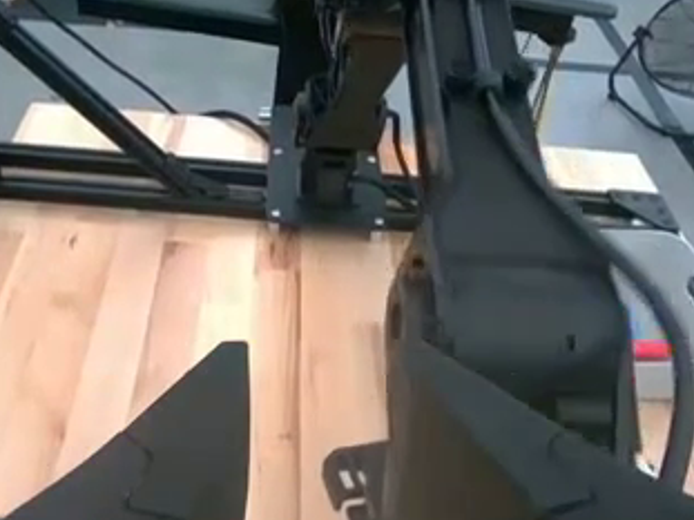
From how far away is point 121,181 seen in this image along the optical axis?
2.488ft

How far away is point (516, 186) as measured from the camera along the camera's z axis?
0.275 meters

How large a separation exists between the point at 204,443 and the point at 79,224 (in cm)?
70.2

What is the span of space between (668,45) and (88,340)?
2.596m

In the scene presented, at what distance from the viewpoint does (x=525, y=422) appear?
79 mm

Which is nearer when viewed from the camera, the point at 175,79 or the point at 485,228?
the point at 485,228

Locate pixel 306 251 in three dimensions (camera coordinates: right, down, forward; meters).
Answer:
(-0.043, -0.009, 0.742)

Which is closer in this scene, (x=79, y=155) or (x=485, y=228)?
(x=485, y=228)

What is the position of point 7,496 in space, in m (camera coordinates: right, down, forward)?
(-0.247, 0.173, 0.502)

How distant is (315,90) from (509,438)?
0.618m

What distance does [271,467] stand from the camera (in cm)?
56.0

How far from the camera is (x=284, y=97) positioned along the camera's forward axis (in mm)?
985

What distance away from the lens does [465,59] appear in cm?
31.0

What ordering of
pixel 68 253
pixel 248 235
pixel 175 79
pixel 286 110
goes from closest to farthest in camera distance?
pixel 68 253 < pixel 248 235 < pixel 286 110 < pixel 175 79

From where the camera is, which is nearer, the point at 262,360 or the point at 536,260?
the point at 536,260

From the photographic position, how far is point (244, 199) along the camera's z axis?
29.84 inches

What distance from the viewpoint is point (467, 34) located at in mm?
318

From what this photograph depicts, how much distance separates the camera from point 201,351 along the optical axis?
62.8cm

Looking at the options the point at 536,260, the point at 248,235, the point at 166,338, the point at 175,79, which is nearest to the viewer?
the point at 536,260

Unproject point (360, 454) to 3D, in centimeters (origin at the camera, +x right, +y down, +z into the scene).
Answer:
(0.6, 11.1, 41.9)

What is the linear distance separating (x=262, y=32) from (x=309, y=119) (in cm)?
35.1

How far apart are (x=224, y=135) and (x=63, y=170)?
0.197 m

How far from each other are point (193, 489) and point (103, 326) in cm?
60.6
